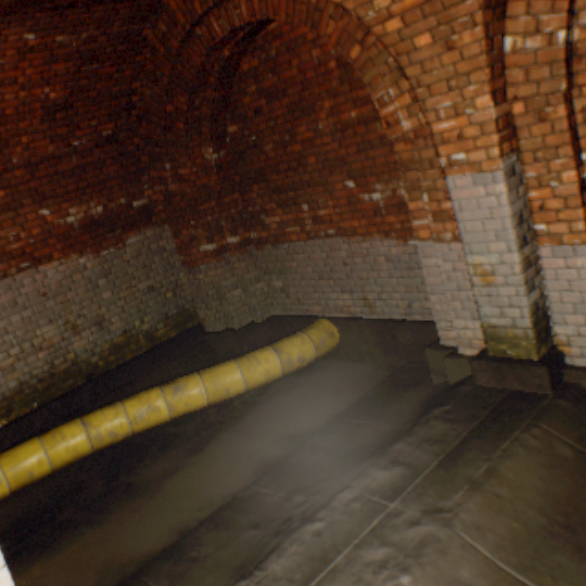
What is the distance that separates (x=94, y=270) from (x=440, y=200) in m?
4.51

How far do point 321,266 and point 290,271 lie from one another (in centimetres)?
59

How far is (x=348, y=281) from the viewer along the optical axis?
7.38m

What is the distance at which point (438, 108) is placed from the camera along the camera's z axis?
15.3 feet

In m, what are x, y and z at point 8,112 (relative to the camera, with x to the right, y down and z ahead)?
(-3.20, -2.02, 6.15)

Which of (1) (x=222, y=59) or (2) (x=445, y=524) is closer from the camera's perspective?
(2) (x=445, y=524)

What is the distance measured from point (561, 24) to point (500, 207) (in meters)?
1.27

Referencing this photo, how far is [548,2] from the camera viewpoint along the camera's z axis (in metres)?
4.17

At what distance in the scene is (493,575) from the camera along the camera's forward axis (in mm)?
3546

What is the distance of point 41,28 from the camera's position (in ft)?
18.4

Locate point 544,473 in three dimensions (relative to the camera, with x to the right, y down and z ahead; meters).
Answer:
(1.64, 1.21, 4.22)

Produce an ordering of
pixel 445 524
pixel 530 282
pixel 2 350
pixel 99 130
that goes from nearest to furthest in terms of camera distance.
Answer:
pixel 445 524 → pixel 530 282 → pixel 2 350 → pixel 99 130

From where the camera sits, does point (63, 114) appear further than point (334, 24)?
Yes

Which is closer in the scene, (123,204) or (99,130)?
(99,130)

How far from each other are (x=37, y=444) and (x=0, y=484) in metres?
0.52

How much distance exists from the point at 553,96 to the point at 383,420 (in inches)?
121

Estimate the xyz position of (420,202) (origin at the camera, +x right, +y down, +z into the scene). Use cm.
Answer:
(112, -84, 563)

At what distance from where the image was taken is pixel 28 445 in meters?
5.91

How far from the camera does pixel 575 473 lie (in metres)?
4.26

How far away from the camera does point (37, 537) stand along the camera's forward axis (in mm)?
5523

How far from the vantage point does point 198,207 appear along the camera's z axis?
791 cm

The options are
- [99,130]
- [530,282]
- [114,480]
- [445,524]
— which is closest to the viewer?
[445,524]

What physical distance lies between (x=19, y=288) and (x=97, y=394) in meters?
1.73
